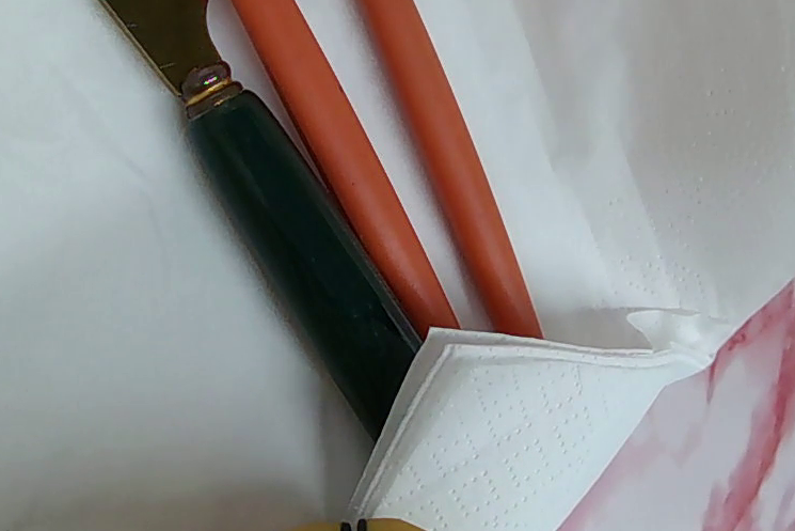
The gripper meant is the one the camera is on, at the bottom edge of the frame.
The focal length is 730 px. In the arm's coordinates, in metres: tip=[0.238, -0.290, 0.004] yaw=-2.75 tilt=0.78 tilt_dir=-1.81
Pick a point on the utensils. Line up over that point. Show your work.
Utensils: pixel (279, 66)
Going straight down, the gripper lands at: (314, 521)
Gap right in the image ≈ -0.008 m
Gap up in the image ≈ 0.061 m
Image right, in the arm's axes = (cos(yaw), sin(yaw)) = (cos(-2.75), sin(-2.75)) = (-0.924, -0.382)
Image up, in the arm's axes = (-sin(yaw), cos(yaw)) = (0.382, -0.924)
Move = gap right * image right + gap up * image up = -0.008 * (-0.924, -0.382) + 0.061 * (0.382, -0.924) = (0.031, -0.053) m
Target = tip + move = (0.238, -0.290) + (0.031, -0.053) = (0.269, -0.343) m
Length of the move = sqrt(0.031^2 + (-0.053)^2) = 0.061 m
Lined up before the move (within 0.02 m)? 0.061 >= 0.02, so no
